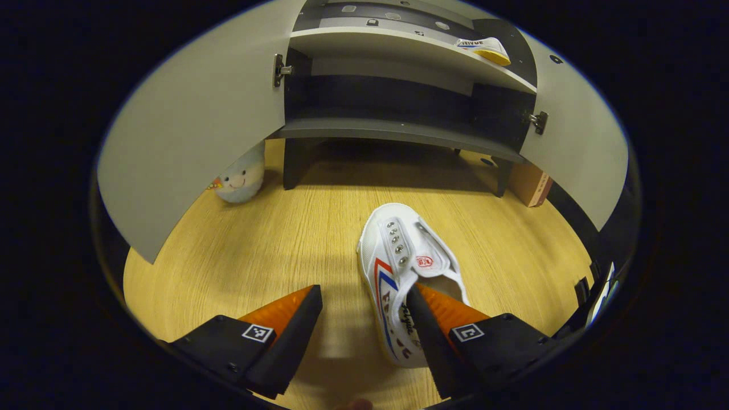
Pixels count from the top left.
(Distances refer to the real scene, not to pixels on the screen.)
| direct distance the spot at (278, 176)–the spot at (270, 205) | 9 cm |
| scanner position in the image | Can't see any scanner |
| true distance the spot at (331, 95) to the spot at (339, 150) | 22 cm |
| wooden floor (x, y) | (273, 250) |
| pixel of the small plush toy | (242, 179) |
| the spot at (356, 166) / the dark bottom shelf near (393, 131) distance | 16 cm |
